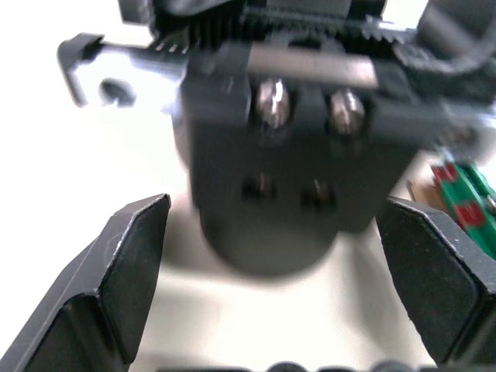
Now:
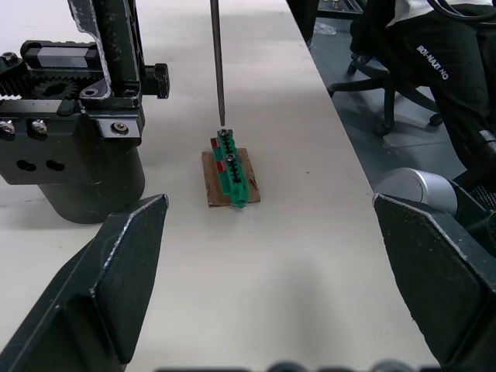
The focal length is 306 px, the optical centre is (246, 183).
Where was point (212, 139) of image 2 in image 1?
[435, 167]
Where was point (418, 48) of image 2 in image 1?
out of view
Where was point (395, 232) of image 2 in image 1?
on the gripper
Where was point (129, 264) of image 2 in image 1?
on the gripper
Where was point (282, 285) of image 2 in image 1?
out of view
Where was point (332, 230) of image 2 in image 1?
out of view
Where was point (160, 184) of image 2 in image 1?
hidden
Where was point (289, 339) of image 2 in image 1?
out of view
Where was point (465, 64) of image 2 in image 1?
out of view
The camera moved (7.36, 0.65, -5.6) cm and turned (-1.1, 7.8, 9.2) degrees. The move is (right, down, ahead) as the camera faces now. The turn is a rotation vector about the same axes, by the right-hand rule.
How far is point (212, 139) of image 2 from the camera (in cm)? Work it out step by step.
In image 1: (435, 167)
Lens distortion: small
With the camera's turn undone = (435, 167) rotated by (1.1, -7.8, -9.2) degrees = (377, 138)
Parallax in x = 377 − 212 = 165 px
Pixels from centre = 377 − 246 = 131 px
Depth = (focal length × move right − pixels from centre × move ahead) / parallax = (306 × 7.36 − 131 × (-5.6)) / 165 = (2252.16 − (-733.6)) / 165 = 2985.76 / 165 = 18.1 cm
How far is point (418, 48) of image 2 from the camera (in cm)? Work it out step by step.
In image 1: out of view, so can't triangulate
Estimated depth ≈ 95.2 cm
